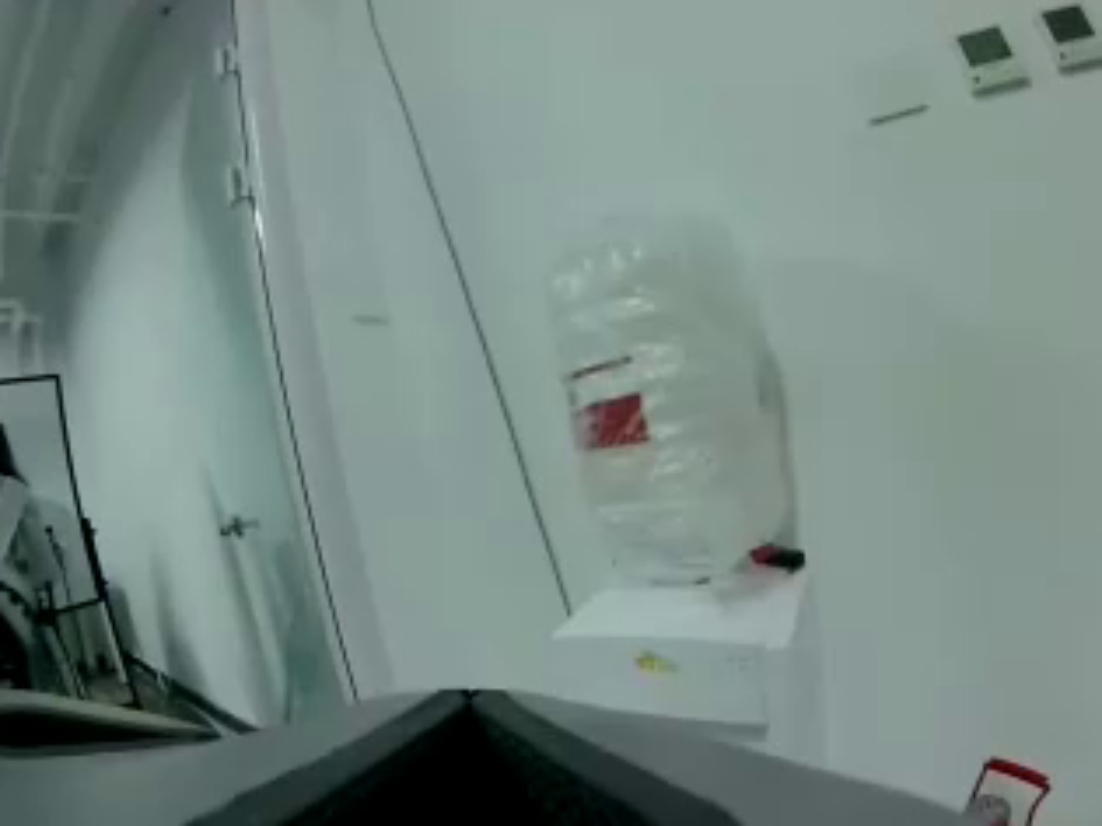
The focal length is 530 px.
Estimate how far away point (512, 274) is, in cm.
95.4
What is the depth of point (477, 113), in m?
0.958
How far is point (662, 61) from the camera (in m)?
0.743
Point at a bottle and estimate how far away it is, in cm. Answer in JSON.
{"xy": [669, 414], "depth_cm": 57.7}
